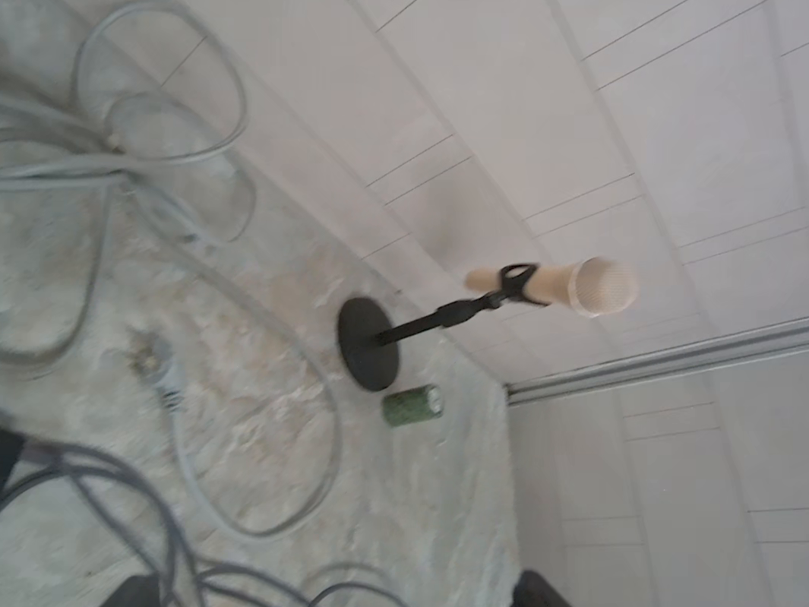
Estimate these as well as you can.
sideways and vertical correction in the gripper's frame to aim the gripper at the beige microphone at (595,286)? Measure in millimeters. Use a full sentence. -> To line the gripper up with the beige microphone at (595,286) in its own frame, it should move 221 millimeters right and 95 millimeters down.
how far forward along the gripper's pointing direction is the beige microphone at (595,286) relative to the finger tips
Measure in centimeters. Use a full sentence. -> The axial distance from the jaws to the beige microphone at (595,286) is 32.5 centimeters.
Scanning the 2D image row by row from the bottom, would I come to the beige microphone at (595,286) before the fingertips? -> No.
